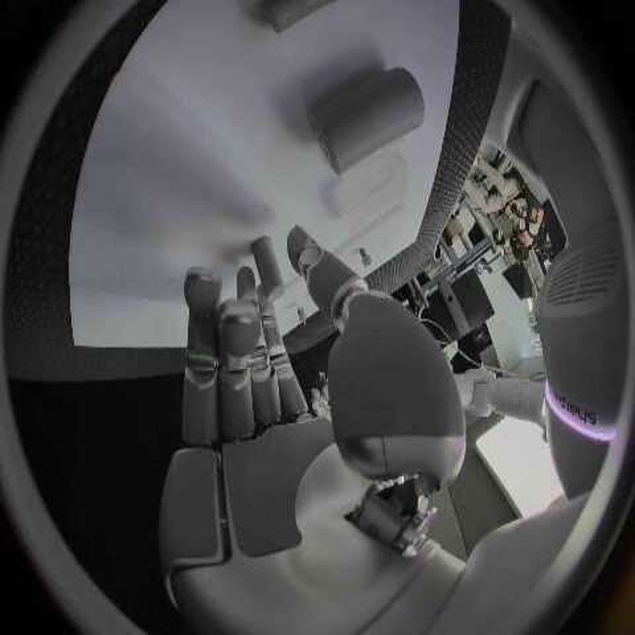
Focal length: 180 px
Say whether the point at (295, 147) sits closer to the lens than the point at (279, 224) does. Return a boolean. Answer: True
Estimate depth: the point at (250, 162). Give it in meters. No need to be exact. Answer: 0.09 metres.
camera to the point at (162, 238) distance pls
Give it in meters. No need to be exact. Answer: 0.08 metres.
